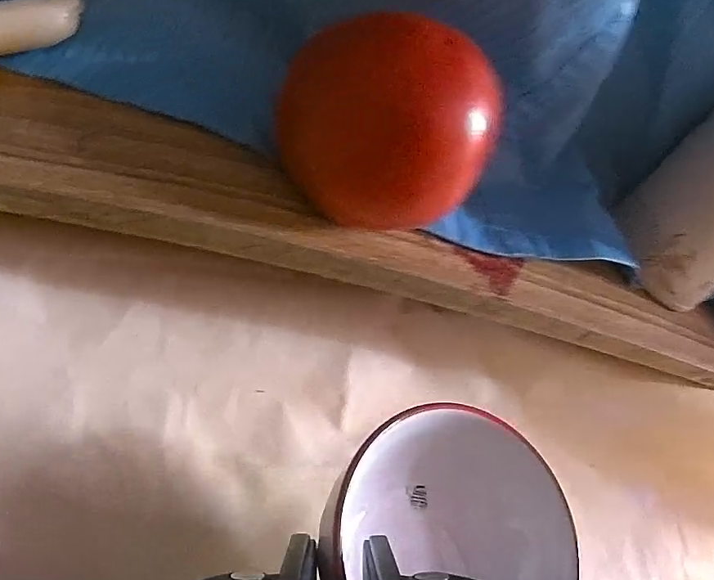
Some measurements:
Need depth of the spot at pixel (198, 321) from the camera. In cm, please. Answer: Roughly 22.4 cm from the viewpoint.
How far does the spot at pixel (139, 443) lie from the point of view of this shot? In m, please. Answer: About 0.193 m.
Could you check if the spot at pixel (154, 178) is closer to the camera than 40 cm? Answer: yes
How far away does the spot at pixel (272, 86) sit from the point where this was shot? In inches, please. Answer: I'd say 8.3 in.
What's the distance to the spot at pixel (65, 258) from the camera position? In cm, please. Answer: It's 20.7 cm away.
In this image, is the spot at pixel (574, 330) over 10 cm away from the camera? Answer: yes
